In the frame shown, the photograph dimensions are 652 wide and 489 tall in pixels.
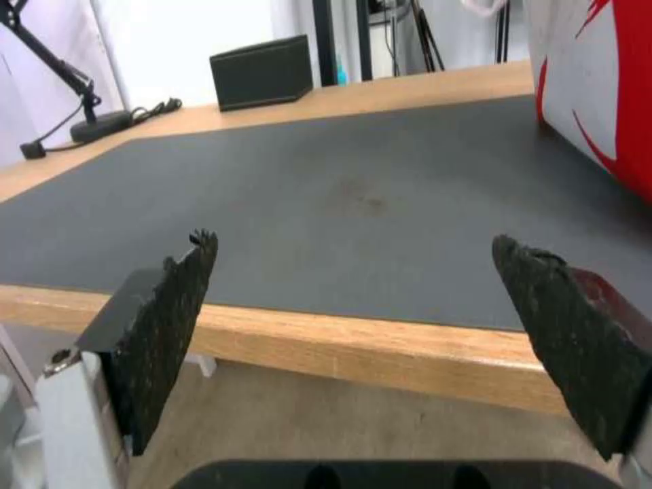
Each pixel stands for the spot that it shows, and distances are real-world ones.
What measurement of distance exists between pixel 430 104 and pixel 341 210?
11.63 inches

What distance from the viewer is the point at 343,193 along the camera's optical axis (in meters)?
0.35

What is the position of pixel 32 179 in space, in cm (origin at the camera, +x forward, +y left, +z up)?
(63.7, 57.3, 9.4)

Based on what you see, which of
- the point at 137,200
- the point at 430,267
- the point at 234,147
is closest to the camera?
the point at 430,267

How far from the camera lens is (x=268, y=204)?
0.36 meters

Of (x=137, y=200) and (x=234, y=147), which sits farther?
(x=234, y=147)

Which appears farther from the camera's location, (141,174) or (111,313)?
(141,174)

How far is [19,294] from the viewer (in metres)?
0.32

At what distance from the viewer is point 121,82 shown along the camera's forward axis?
101.3 centimetres

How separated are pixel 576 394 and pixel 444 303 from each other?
12.6cm

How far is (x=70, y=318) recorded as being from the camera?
28.6 centimetres

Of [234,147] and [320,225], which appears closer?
[320,225]

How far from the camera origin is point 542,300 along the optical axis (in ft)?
0.32

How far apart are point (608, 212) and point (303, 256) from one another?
0.23 metres

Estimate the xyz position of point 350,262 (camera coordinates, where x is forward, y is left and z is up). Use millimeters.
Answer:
(261, -17, -11)

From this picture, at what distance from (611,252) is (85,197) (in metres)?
0.61

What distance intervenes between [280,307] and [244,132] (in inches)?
17.14

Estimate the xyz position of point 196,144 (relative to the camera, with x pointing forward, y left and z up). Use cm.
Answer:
(60.7, 24.1, 13.7)

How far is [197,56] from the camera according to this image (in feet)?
2.98

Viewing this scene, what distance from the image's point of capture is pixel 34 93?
3.468 feet

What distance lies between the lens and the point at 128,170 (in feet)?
1.84

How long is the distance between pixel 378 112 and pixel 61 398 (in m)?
0.54

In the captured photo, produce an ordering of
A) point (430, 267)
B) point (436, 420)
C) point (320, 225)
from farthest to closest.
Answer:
point (436, 420)
point (320, 225)
point (430, 267)
